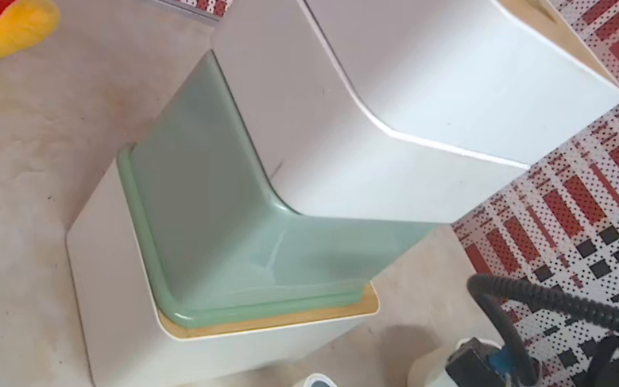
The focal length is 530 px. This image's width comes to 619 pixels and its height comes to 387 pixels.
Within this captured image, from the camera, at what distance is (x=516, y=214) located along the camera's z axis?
34.34 inches

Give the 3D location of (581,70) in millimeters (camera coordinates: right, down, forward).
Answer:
(121, -53, 261)

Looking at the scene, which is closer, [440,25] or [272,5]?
[440,25]

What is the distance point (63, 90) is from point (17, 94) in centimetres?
4.6

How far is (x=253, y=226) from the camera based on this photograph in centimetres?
26.6

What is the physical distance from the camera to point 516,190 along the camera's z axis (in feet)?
2.870

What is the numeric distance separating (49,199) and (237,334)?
0.187 meters

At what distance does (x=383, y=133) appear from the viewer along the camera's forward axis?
23.1cm

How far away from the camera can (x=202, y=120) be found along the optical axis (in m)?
0.291

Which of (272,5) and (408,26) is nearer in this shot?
(408,26)

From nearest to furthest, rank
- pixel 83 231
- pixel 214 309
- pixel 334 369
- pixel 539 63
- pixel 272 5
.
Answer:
pixel 539 63, pixel 272 5, pixel 214 309, pixel 83 231, pixel 334 369

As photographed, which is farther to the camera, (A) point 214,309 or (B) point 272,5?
(A) point 214,309

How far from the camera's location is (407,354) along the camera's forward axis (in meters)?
0.602

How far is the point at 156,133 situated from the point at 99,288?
10.6cm

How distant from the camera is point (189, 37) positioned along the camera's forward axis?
0.663m

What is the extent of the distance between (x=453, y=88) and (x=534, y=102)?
0.212 ft

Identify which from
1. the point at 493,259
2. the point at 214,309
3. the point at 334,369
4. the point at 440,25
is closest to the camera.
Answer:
the point at 440,25

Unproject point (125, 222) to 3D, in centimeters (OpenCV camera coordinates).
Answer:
(-11.6, 1.7, 32.3)

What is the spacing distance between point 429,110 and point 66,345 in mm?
274

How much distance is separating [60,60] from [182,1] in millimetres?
288

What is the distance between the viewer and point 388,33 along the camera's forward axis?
0.219 meters

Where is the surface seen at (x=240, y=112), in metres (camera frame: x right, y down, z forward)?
(-0.037, -0.040, 0.275)

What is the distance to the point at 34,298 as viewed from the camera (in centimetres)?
34.6
